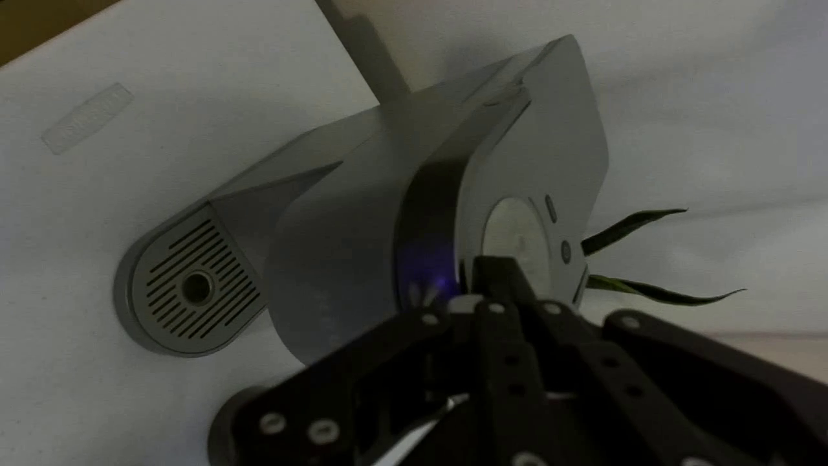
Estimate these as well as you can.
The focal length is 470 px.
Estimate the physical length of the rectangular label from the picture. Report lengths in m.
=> 0.074 metres
